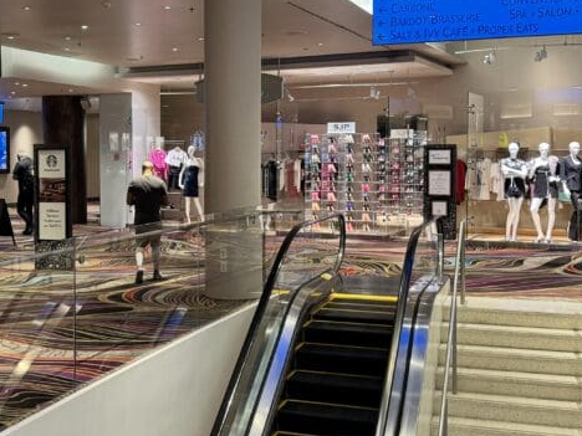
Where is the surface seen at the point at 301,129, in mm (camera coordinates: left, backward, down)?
(-234, -21563, -2104)

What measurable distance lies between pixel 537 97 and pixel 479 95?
3.09ft

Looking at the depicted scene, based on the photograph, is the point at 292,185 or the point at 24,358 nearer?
the point at 24,358

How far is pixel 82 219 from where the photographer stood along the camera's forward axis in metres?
21.6

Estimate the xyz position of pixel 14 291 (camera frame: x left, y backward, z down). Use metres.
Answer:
(1.57, -5.00, 0.42)

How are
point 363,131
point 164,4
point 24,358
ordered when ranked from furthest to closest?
point 363,131 > point 164,4 > point 24,358

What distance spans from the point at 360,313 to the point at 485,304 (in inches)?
47.7

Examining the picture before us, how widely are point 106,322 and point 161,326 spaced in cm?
85

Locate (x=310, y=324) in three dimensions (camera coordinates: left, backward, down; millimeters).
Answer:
(-178, -9037, 1053)

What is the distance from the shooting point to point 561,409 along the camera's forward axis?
7983mm

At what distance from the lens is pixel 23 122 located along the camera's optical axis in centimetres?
2747

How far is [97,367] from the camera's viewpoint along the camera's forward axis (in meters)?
5.97

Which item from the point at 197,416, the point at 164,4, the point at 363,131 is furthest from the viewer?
the point at 363,131

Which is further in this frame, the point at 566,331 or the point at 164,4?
the point at 164,4

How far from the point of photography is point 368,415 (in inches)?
314

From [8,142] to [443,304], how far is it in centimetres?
1863

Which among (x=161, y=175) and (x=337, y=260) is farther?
(x=161, y=175)

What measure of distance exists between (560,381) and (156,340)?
3.65m

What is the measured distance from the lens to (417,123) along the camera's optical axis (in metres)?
18.3

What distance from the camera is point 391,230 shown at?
55.0 ft

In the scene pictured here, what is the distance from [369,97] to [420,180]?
5145mm

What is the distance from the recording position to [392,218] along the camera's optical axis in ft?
58.4

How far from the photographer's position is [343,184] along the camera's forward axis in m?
18.6
